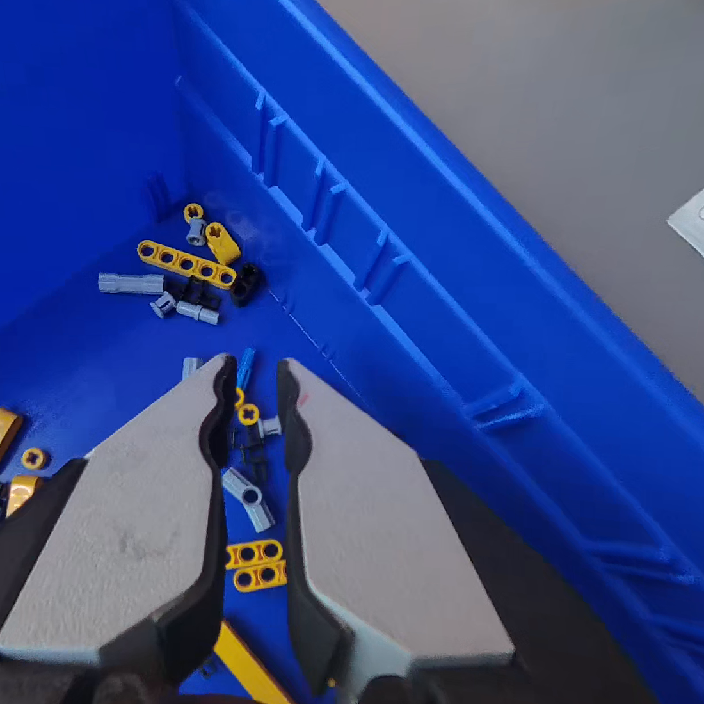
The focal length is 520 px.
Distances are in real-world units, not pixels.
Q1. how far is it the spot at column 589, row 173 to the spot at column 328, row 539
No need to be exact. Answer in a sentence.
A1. The actual distance between the spot at column 589, row 173 and the spot at column 328, row 539 is close to 22 cm.

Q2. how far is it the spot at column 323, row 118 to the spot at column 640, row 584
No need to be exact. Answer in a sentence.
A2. The actual distance between the spot at column 323, row 118 and the spot at column 640, row 584 is close to 13 cm.

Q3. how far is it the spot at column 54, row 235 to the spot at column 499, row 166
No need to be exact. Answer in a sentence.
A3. The actual distance between the spot at column 54, row 235 and the spot at column 499, row 166 is close to 18 cm.

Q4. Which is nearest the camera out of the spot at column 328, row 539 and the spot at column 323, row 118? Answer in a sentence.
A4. Checking the spot at column 328, row 539 against the spot at column 323, row 118, the one with less depth is the spot at column 328, row 539.

